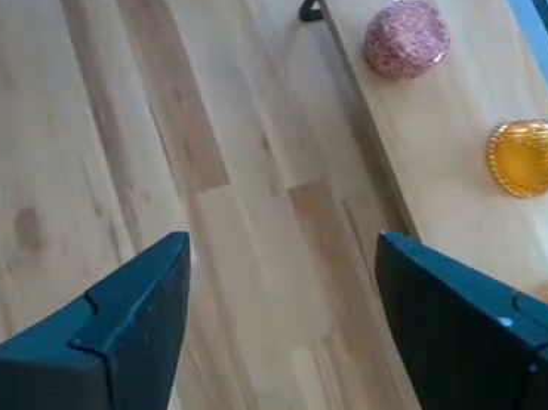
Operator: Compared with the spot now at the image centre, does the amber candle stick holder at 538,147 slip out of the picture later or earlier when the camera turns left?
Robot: earlier
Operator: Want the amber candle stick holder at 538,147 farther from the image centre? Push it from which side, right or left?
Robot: left
